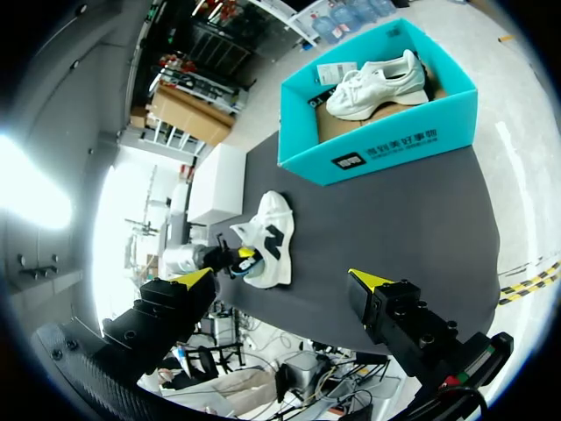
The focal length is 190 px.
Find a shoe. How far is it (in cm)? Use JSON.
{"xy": [269, 230], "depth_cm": 50.3}
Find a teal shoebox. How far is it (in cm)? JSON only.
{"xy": [414, 126], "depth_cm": 21.2}
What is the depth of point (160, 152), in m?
4.126
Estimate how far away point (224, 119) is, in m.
3.195
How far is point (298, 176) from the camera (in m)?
0.558
